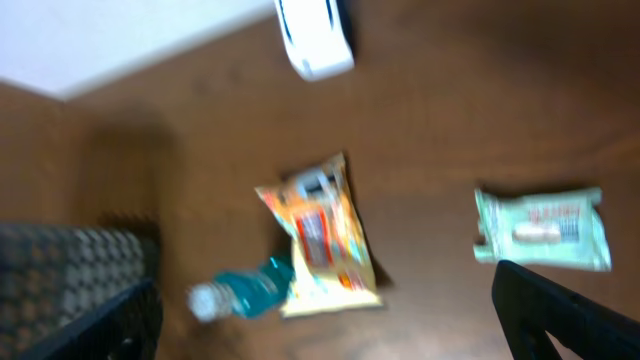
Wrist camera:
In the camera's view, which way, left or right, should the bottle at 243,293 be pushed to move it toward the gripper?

Right.

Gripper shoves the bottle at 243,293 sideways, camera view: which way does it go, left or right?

Left.

